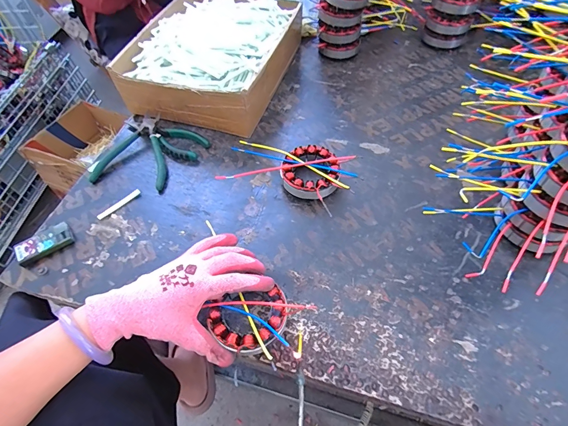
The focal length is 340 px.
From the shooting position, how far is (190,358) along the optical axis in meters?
0.65

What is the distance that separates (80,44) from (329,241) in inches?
41.42

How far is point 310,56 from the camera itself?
70.8 centimetres

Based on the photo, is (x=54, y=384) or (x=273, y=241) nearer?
(x=54, y=384)

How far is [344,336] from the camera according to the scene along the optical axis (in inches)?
14.90

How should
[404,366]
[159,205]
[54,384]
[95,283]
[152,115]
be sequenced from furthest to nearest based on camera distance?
[152,115], [159,205], [95,283], [404,366], [54,384]

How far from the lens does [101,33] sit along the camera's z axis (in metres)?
0.95

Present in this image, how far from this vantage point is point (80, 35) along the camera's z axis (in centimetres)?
101.1

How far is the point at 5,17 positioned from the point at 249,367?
132.1 cm

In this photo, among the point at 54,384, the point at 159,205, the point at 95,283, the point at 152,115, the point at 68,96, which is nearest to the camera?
the point at 54,384

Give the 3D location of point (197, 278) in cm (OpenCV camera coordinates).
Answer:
(-8.8, 6.7, 34.5)

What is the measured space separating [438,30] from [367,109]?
0.25 metres

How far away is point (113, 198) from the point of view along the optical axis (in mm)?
496

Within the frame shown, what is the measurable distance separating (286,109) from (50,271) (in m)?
0.44

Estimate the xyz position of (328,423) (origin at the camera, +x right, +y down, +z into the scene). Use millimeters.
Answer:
(105, 501, 799)

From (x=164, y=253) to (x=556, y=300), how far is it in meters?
0.48

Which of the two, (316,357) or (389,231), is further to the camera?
(389,231)

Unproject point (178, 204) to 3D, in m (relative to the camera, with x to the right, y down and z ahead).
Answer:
(-0.154, -0.013, 0.491)

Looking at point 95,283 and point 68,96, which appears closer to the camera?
point 95,283

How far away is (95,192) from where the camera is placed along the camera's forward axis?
0.51 meters

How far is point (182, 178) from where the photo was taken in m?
0.52

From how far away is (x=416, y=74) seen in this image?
0.66m

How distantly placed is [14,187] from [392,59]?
1.12m
